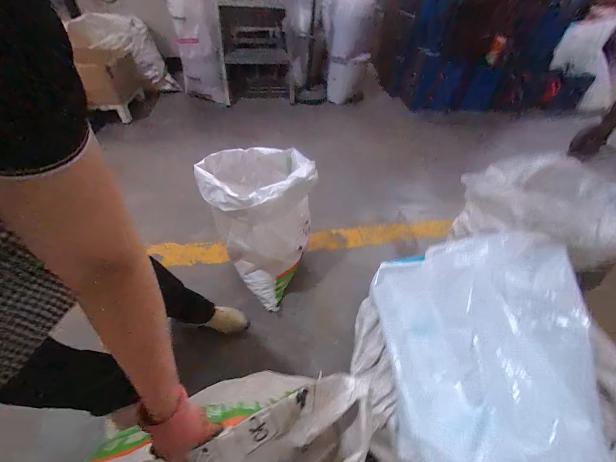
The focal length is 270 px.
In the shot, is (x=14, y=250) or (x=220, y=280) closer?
(x=14, y=250)

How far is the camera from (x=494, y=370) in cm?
71.6

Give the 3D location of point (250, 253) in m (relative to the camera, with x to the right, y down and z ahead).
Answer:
(-0.215, 0.083, 0.992)

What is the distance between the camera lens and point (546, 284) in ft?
2.419

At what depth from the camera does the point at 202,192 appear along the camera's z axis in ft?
2.678

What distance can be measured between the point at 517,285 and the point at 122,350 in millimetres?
948

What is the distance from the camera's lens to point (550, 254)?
777 mm

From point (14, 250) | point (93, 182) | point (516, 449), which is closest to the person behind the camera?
point (93, 182)

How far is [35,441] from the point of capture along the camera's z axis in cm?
75.3

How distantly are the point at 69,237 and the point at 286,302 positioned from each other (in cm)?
87.8

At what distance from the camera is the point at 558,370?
25.65 inches

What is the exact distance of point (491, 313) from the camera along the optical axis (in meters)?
0.776

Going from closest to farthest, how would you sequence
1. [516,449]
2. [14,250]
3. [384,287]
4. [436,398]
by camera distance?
[14,250], [516,449], [436,398], [384,287]

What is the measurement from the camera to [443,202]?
1.609 m

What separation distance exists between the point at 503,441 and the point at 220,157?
1.121m

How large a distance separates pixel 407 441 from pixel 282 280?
60.9 cm

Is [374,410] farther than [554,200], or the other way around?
[554,200]

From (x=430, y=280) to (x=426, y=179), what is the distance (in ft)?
3.105

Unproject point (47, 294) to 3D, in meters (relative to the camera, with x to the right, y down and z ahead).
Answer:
(-0.453, 0.111, 0.463)

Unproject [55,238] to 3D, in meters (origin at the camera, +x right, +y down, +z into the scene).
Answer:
(-0.260, 0.008, 0.274)

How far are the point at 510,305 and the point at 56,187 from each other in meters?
0.998

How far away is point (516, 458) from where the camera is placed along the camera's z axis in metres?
0.607

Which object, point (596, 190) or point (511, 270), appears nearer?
point (511, 270)
